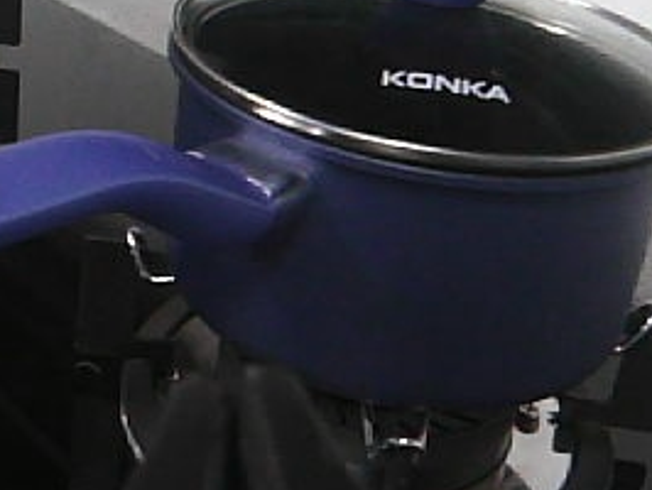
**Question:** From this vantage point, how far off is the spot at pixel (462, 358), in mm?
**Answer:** That's 345 mm.

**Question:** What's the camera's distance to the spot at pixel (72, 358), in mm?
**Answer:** 462 mm or so.

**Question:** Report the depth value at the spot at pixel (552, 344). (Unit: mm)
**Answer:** Approximately 357 mm.

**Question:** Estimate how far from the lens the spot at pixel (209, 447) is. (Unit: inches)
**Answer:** The depth is 3.9 in.

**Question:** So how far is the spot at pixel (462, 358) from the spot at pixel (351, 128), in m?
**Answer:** Around 0.075 m, point to point.

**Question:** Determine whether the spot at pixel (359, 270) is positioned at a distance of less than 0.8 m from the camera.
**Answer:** Yes.

